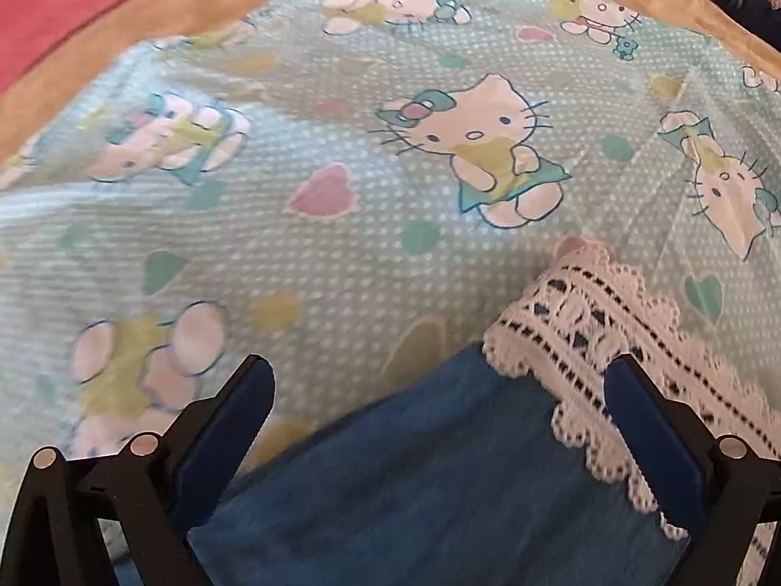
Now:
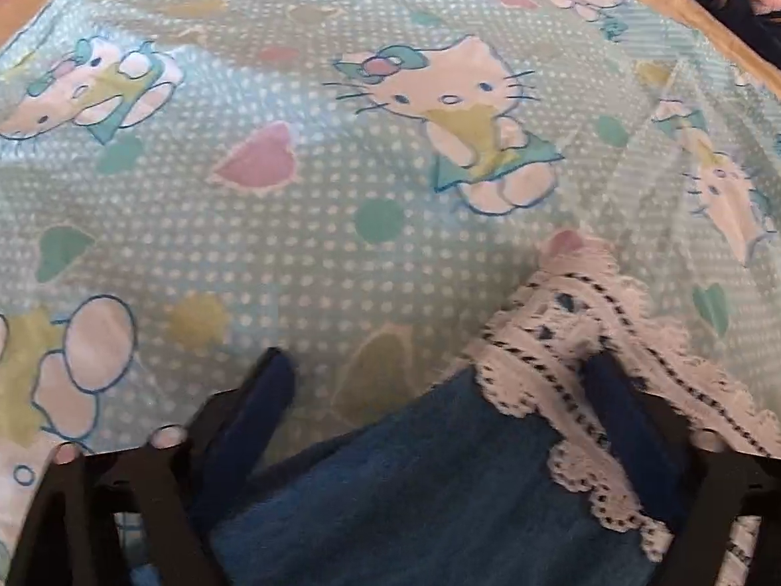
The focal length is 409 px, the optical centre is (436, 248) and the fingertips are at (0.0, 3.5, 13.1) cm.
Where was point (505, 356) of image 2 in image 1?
[506, 330]
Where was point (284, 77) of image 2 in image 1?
[338, 128]
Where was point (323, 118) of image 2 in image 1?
[371, 160]
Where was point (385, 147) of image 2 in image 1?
[420, 180]
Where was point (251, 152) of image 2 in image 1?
[315, 189]
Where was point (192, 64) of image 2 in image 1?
[260, 118]
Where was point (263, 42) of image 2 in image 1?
[317, 96]
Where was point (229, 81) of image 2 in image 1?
[292, 132]
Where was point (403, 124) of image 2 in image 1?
[434, 160]
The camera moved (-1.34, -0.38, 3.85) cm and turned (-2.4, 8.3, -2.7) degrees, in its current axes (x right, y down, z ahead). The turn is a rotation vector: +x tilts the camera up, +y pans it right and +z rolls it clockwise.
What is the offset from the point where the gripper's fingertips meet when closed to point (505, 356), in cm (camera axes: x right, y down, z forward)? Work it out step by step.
Same point in image 1: (506, 330)
Lens distortion: small
With the camera's turn undone = (506, 330) rotated by (2.4, -8.3, 2.7) degrees = (442, 313)
Parallax in x = 442 - 505 = -63 px
Pixels from centre = 442 - 436 = 6 px
Depth = (focal length * move right - pixels from centre * move ahead) / parallax = (409 * (-1.34) - 6 * 3.85) / (-63) = (-548.06 - 23.1) / (-63) = -571.16 / (-63) = 9.1 cm
Right of the camera = (x - centre x) * depth / focal length = (505 - 436) * 9.1 / 409 = 1.5 cm
Down from the camera = (y - centre y) * depth / focal length = (356 - 248) * 9.1 / 409 = 2.4 cm
Offset = (right, down, depth) - fingertips = (1.5, 2.4, 9.1) - (0.0, 3.5, 13.1) = (1.5, -1.1, -4.0) cm
Between the fingers? no
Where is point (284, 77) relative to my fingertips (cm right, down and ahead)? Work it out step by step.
Same point in image 1: (338, 128)
Lens distortion: too large to triangulate
Depth by eye ≈ 14.0 cm
Right of the camera ≈ -5.8 cm
Down from the camera ≈ -6.6 cm
Offset = (right, down, depth) - fingertips = (-5.8, -6.6, 14.0) - (0.0, 3.5, 13.1) = (-5.8, -10.1, 0.9) cm
Between the fingers? no
